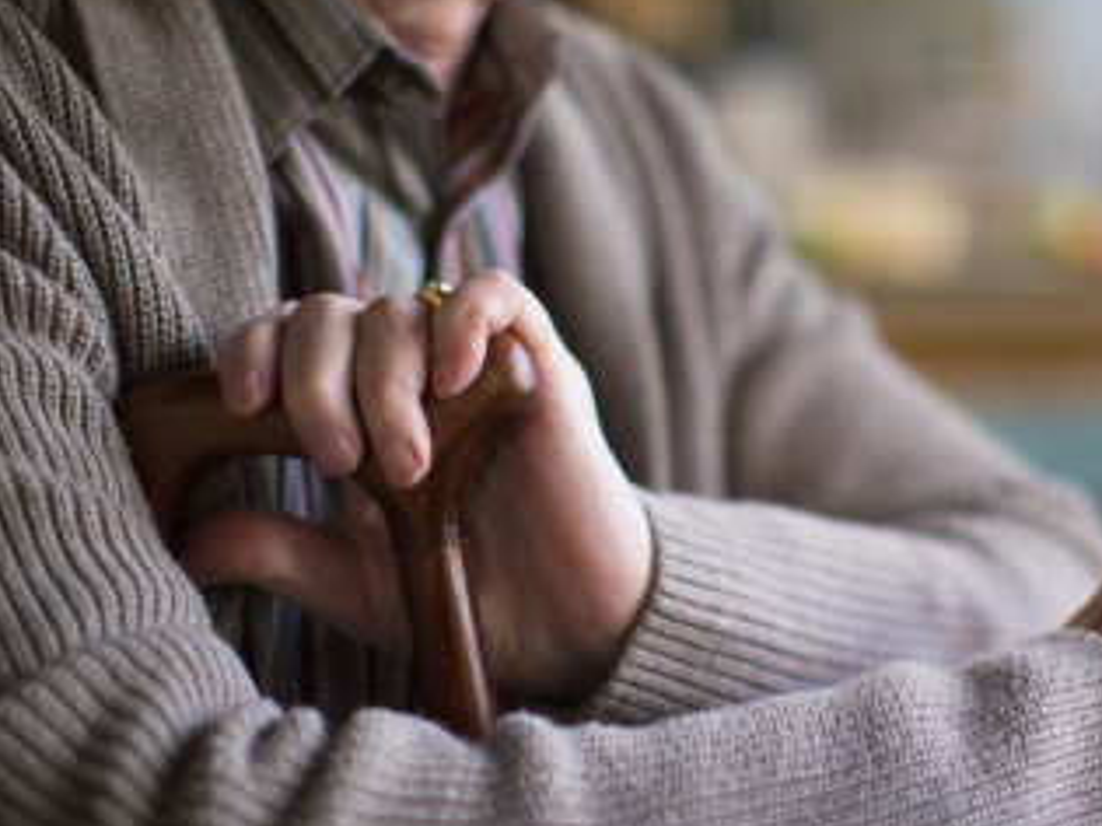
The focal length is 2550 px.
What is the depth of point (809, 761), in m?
0.83
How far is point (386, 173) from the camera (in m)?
1.10
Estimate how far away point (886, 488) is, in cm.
121.9
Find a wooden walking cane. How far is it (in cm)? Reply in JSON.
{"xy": [414, 512], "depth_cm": 88.6}
